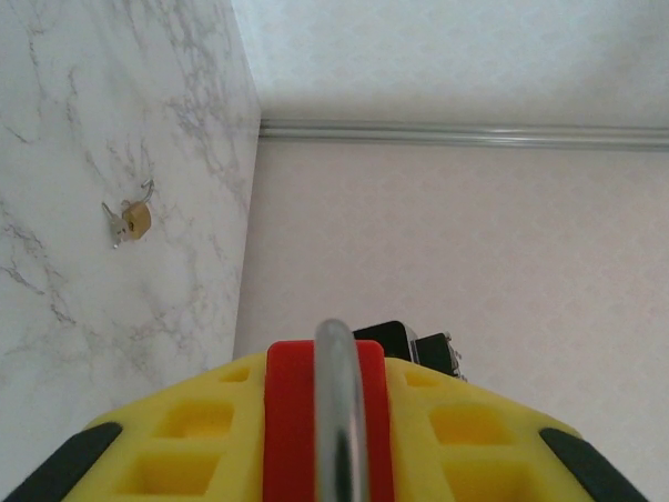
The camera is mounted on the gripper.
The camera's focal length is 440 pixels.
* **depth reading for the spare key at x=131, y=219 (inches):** 13.6
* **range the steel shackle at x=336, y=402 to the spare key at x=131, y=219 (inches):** 13.0
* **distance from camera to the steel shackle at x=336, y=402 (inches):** 2.4
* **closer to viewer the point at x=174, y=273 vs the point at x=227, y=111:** point at x=174, y=273
